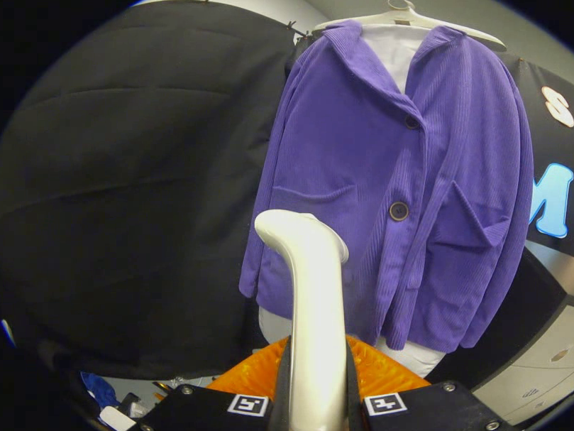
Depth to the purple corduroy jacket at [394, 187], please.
about 22.5 cm
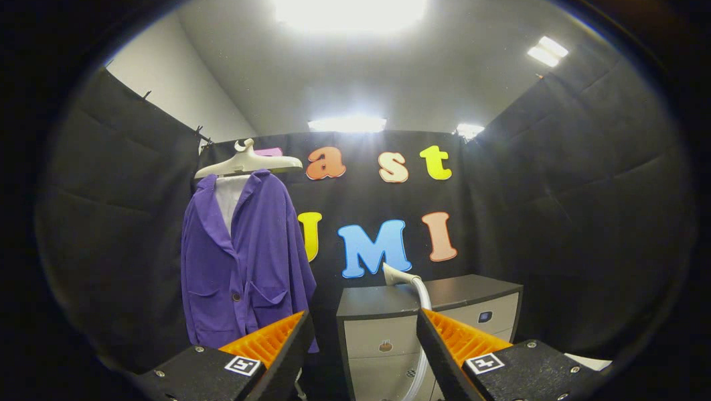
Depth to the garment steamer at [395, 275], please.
about 70.8 cm
